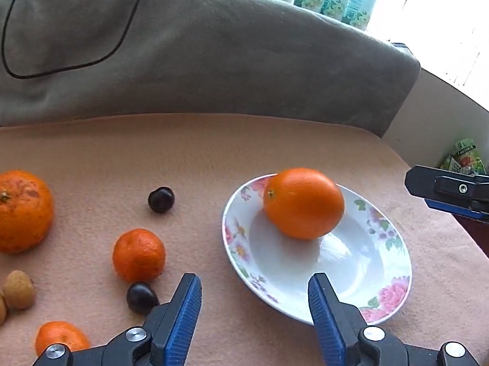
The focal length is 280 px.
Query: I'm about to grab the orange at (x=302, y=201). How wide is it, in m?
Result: That'd be about 0.069 m.
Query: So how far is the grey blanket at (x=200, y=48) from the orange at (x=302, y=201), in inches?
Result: My estimate is 8.8 in.
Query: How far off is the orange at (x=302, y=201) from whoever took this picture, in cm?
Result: About 22.9 cm.
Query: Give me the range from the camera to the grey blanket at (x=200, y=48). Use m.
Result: The grey blanket at (x=200, y=48) sits about 0.295 m away.
